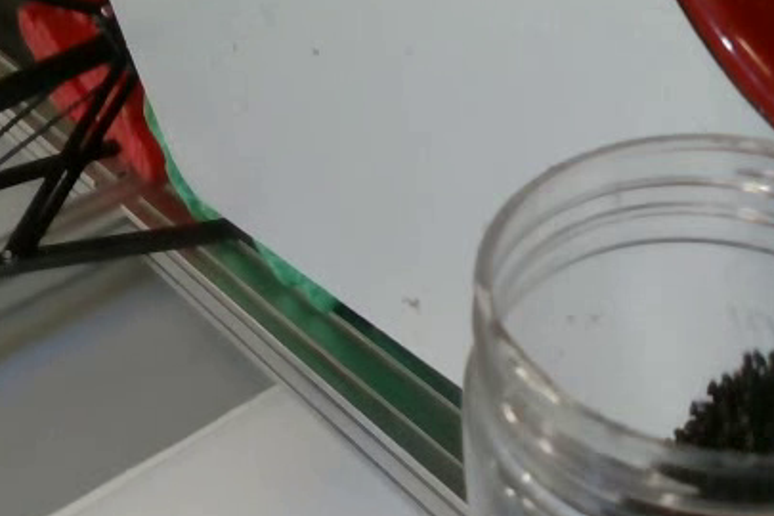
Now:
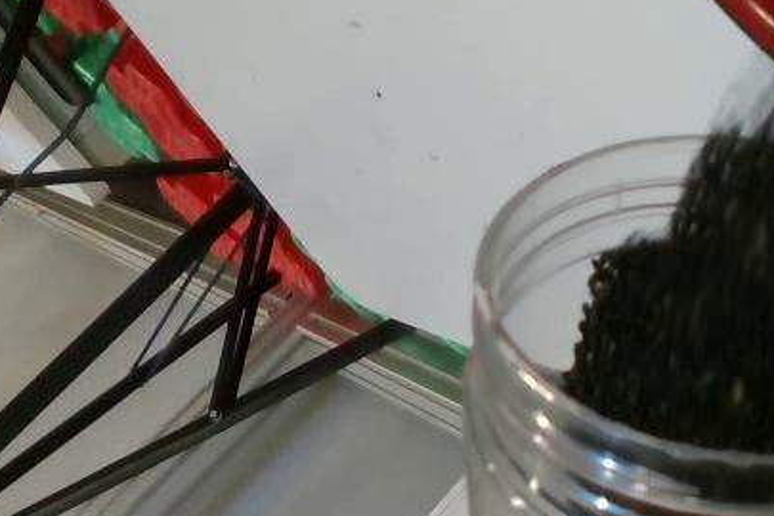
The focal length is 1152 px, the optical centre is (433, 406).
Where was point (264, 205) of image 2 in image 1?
[124, 66]
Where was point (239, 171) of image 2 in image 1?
[111, 21]
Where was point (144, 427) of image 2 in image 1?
out of view
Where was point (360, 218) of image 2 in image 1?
[223, 104]
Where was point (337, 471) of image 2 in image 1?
[118, 359]
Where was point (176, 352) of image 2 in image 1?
out of view
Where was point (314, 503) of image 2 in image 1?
[84, 384]
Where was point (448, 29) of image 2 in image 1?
out of view
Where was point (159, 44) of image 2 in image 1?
out of view
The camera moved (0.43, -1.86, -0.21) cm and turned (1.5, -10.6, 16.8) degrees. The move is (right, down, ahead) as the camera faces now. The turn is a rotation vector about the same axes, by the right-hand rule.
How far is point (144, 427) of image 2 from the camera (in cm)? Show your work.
In image 1: out of view, so can't triangulate
Depth ≈ 121.0 cm
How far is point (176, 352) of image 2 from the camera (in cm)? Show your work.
In image 1: out of view, so can't triangulate
Depth ≈ 100.8 cm
